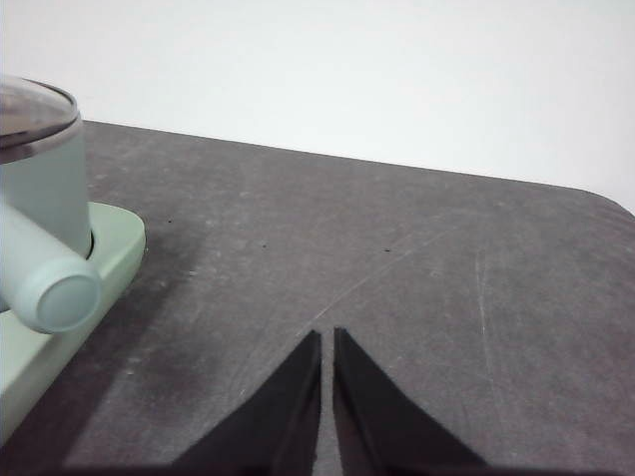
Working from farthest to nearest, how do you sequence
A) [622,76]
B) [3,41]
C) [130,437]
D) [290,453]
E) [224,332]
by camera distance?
1. [3,41]
2. [622,76]
3. [224,332]
4. [130,437]
5. [290,453]

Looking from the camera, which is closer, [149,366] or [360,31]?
[149,366]

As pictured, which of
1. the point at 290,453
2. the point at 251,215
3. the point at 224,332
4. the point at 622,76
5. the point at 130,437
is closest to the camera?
the point at 290,453

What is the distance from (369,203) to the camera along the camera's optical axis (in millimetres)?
577

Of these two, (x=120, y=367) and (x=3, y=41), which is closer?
(x=120, y=367)

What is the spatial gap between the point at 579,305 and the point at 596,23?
42.5cm

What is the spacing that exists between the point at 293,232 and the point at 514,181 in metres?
0.436

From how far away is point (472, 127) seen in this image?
687mm

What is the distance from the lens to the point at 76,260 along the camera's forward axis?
17.6cm

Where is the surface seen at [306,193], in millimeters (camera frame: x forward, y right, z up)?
(577, -15, 58)

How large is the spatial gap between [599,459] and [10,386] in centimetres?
32.4

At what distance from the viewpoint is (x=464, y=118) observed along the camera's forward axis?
0.683 m

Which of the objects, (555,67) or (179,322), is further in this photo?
(555,67)

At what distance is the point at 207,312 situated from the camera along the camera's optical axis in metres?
0.347

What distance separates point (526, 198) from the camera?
0.668m

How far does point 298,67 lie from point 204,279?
412 mm

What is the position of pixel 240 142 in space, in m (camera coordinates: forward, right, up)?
(0.729, -0.125, 0.155)

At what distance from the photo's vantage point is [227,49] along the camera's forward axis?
2.187 ft

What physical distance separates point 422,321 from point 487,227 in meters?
0.237

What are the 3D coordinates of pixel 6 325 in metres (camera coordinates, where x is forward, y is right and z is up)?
(0.232, -0.158, -0.045)

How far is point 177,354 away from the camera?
1.005 feet

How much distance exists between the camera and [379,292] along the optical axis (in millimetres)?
399

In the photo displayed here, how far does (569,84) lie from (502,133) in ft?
0.358
